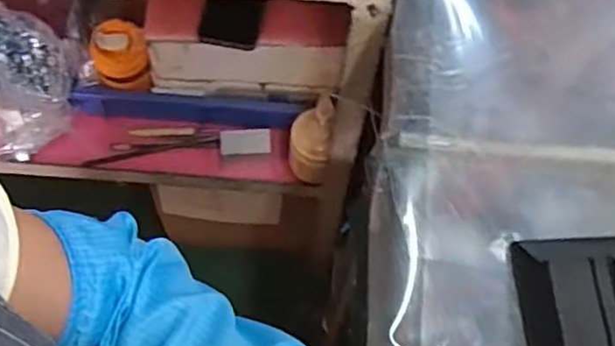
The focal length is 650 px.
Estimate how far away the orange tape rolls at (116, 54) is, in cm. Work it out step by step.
Endpoints: (120, 19), (120, 89)
True size: about 10.1 cm
Size in pixels = 89 - 19 = 70 px
Depth = focal length * true size / size in pixels = 650 * 10.1 / 70 = 93.8 cm
